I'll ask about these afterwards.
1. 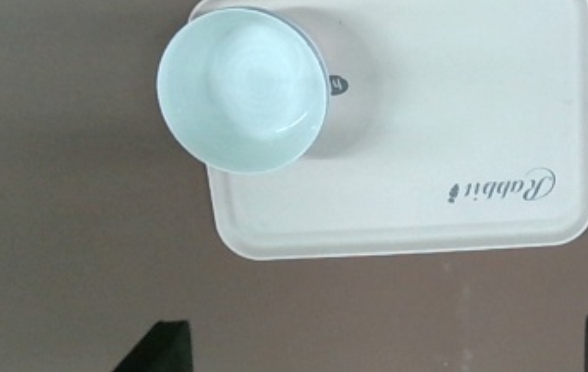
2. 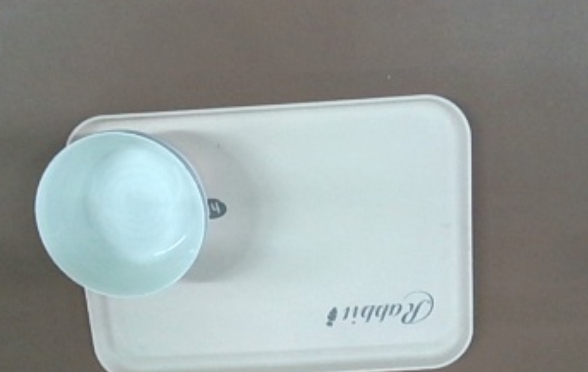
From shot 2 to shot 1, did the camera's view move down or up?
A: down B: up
A: down
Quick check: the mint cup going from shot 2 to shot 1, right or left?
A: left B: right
B: right
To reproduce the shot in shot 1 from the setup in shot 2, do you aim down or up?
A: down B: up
A: down
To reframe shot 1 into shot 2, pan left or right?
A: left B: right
B: right
